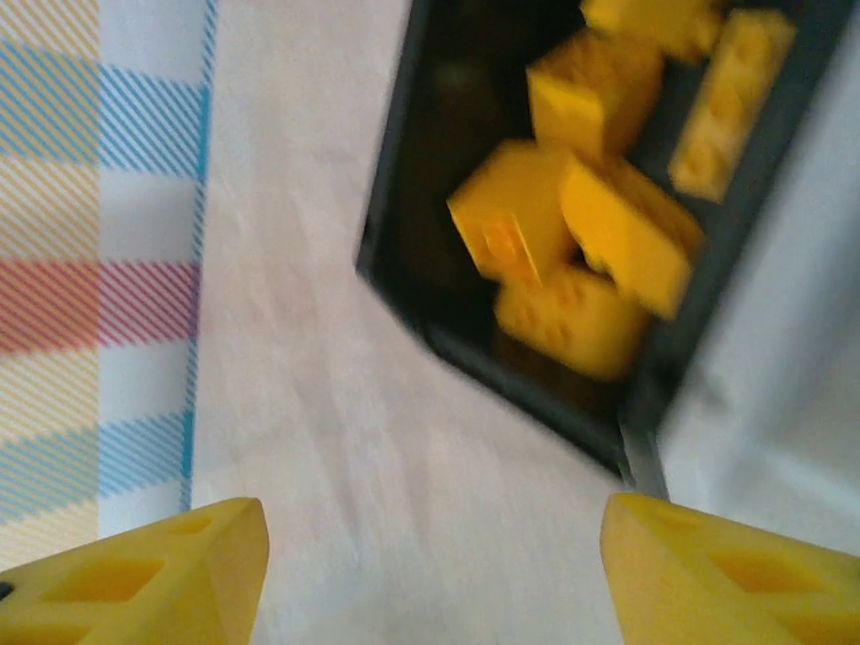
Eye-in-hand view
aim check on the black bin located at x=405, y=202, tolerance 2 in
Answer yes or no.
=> yes
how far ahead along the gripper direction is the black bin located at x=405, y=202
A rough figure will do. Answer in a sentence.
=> The black bin located at x=405, y=202 lies ahead of the gripper tips, along the gripper axis, by 12 cm.
